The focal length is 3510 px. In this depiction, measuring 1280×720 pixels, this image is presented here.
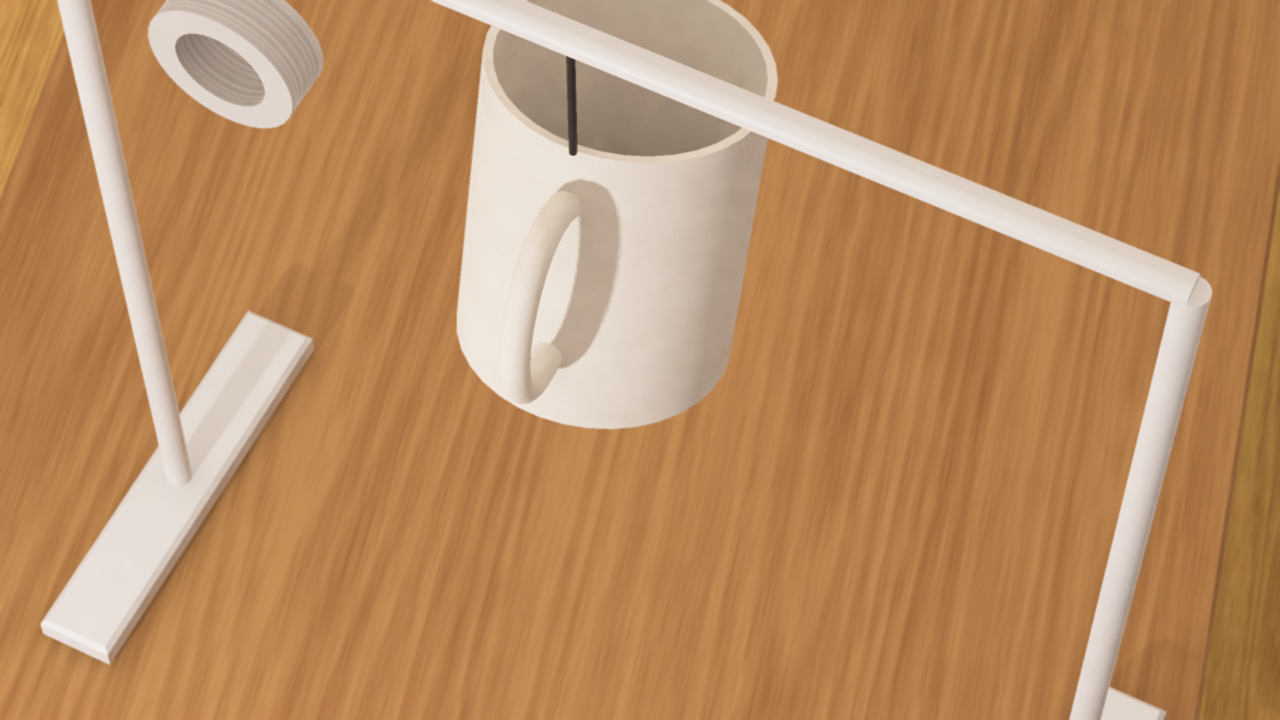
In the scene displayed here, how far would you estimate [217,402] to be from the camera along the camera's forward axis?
140.2 centimetres

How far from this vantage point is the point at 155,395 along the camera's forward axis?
4.339ft

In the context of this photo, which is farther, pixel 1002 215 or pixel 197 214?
pixel 197 214

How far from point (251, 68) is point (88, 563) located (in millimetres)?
331

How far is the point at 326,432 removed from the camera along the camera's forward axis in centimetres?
140.9

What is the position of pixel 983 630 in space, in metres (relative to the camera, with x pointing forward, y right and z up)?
(1.362, 0.133, -0.105)

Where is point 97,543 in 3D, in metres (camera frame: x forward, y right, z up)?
(1.368, -0.212, -0.072)

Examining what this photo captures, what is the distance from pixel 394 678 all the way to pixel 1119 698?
0.277 metres

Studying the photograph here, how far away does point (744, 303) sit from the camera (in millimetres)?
1441

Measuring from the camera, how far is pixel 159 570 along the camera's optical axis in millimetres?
1363

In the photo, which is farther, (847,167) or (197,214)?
(197,214)

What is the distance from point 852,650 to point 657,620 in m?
0.077

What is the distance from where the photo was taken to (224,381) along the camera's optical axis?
140.7 cm

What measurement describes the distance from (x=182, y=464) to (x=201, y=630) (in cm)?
6.5

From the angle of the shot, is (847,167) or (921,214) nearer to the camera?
(847,167)

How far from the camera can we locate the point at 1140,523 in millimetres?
1063

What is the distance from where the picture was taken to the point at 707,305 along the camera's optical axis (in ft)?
3.648

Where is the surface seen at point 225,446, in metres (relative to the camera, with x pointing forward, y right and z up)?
(1.391, -0.164, -0.034)

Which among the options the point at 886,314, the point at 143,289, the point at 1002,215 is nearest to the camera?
the point at 1002,215

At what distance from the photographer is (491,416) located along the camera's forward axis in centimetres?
141.3

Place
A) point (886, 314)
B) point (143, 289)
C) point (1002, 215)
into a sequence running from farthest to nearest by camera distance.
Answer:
point (886, 314)
point (143, 289)
point (1002, 215)

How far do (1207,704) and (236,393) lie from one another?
1081mm
